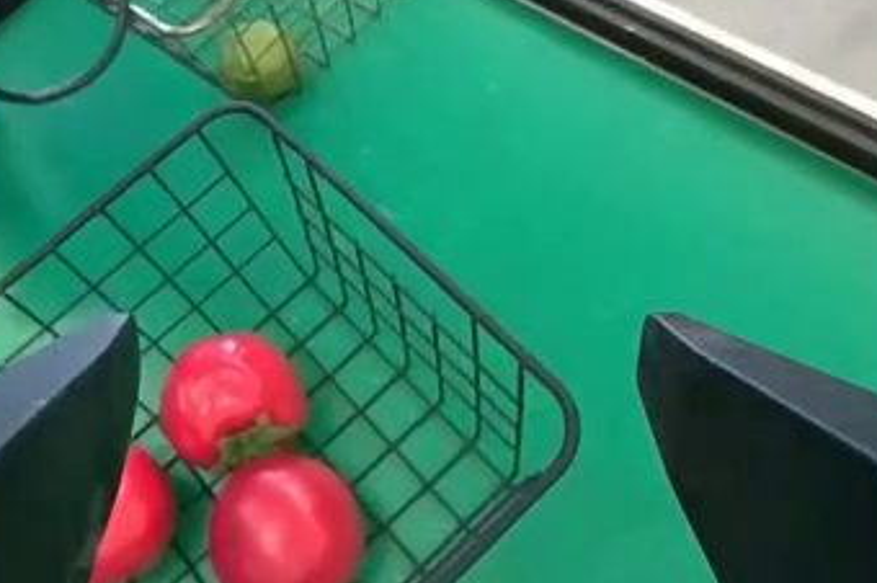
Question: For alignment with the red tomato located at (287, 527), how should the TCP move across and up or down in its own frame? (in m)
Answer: Move the gripper 0.033 m to the left and 0.191 m down.

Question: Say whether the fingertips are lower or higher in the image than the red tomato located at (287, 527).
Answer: The fingertips are higher in the image.

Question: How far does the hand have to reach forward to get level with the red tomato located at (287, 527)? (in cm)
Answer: Approx. 19.2 cm.

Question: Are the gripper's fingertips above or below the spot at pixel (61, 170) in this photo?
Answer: In the photo, the gripper's fingertips are below the spot at pixel (61, 170).

